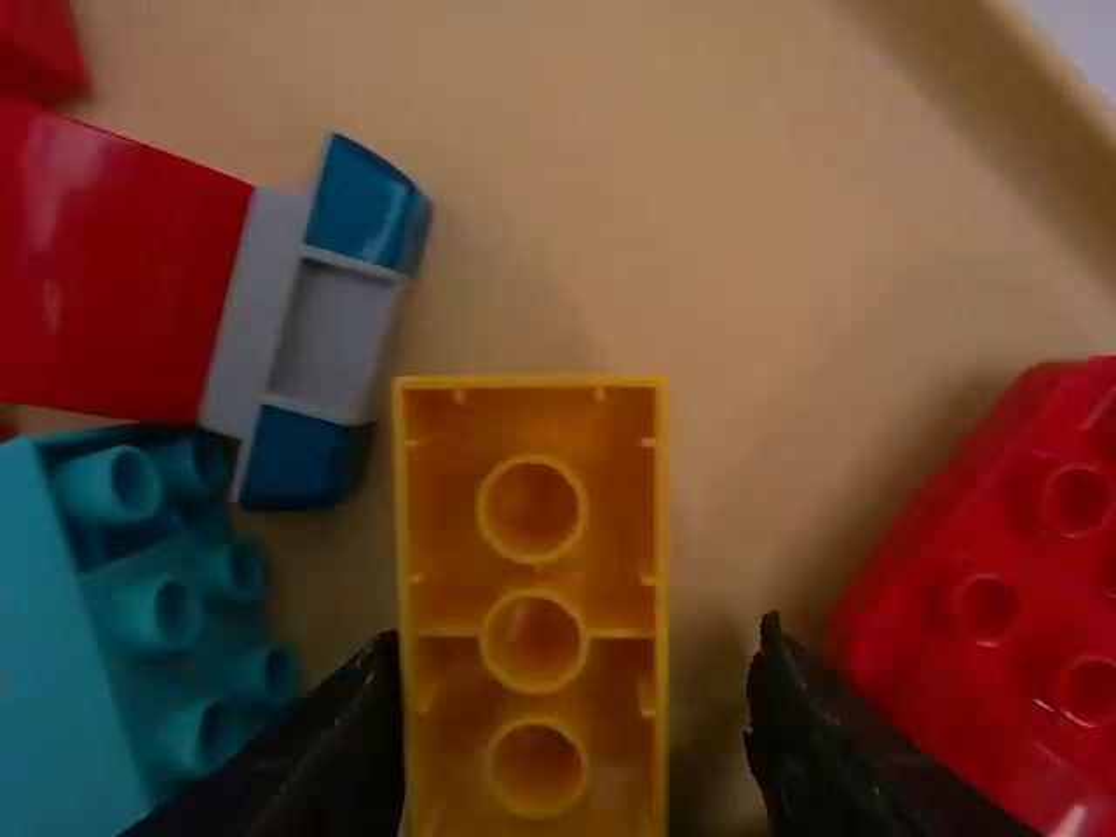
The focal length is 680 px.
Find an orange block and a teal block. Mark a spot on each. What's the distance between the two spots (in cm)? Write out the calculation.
Orange block: pixel (447, 602), depth ~ 8.5 cm
Teal block: pixel (157, 612), depth ~ 7.7 cm
Difference across the image ~ 3.2 cm
Depth difference = 8.5 - 7.7 = 0.8 cm
Total distance = sqrt(difference across the image**2 + depth difference**2) = sqrt(3.2**2 + 0.8**2) = 3.3 cm
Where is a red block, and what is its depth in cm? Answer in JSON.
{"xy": [977, 612], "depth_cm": 8.4}
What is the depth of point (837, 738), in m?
0.066
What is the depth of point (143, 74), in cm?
10.0
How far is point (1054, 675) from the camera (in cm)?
8.0
